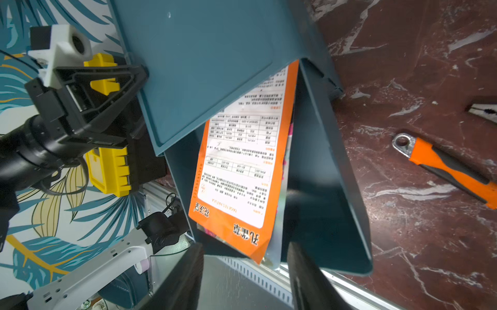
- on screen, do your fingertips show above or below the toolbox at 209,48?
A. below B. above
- A. below
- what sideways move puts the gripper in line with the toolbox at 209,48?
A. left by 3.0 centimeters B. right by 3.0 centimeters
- A. left by 3.0 centimeters
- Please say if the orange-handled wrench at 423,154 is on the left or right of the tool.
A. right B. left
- A. right
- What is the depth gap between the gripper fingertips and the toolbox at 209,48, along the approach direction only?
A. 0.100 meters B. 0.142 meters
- A. 0.100 meters
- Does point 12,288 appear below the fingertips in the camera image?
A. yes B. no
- A. yes
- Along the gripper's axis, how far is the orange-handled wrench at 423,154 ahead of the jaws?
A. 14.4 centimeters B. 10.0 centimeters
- A. 14.4 centimeters
